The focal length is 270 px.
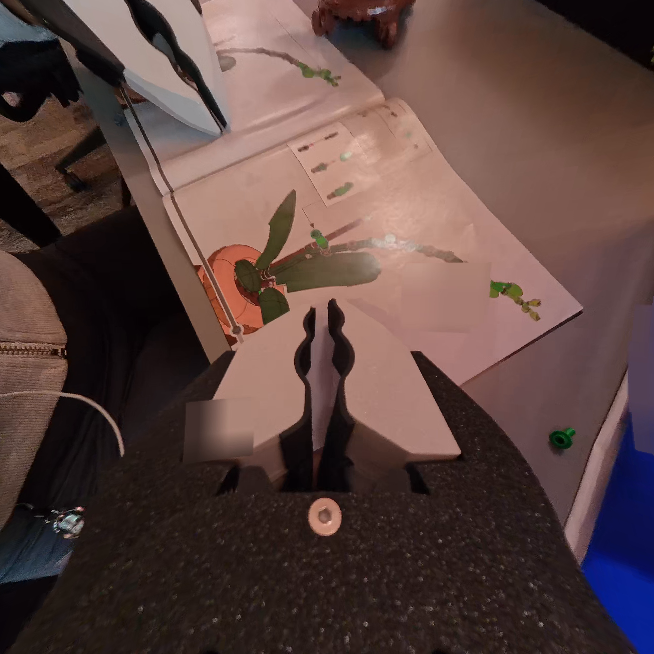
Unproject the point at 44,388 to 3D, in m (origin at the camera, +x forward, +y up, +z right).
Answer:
(0.202, -0.045, -0.208)

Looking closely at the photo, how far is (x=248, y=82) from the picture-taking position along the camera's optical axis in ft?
0.713

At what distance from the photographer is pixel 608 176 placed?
17.5 cm

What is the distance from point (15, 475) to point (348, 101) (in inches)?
14.13

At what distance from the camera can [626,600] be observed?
0.285ft

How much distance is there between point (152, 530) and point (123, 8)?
25.4 centimetres

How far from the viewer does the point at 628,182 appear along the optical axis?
0.569 ft

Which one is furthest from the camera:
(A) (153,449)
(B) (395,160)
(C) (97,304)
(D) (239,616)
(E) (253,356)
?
(C) (97,304)

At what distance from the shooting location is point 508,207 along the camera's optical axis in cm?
17.1

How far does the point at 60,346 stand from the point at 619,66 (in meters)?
0.486

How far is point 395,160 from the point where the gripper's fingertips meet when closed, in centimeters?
12.2

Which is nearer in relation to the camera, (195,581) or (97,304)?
(195,581)

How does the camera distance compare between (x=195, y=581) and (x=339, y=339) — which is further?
(x=339, y=339)

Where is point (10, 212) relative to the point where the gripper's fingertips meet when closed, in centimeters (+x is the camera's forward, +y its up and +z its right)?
(21.4, 13.9, -41.1)

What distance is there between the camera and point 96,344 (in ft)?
0.837

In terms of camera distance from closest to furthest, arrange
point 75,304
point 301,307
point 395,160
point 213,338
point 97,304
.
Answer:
point 301,307 < point 213,338 < point 395,160 < point 75,304 < point 97,304

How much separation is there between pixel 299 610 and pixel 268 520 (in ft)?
0.042

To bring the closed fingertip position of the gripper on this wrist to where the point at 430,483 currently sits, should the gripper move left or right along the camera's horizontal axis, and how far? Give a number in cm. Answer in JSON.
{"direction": "right", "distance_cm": 2.3}

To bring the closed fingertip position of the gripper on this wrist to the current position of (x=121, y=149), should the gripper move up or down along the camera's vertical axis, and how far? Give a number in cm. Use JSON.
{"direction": "up", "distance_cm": 11.9}

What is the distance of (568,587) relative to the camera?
0.146 feet

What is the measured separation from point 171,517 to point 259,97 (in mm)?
267

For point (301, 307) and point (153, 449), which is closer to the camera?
point (153, 449)

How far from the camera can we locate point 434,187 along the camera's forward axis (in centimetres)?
17.8

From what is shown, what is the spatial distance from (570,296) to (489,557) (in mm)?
160

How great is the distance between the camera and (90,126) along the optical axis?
1204 mm

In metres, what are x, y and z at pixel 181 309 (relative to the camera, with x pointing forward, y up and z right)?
(0.317, 0.020, -0.168)

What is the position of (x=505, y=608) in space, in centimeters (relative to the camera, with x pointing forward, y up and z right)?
(4.0, -4.1, 2.6)
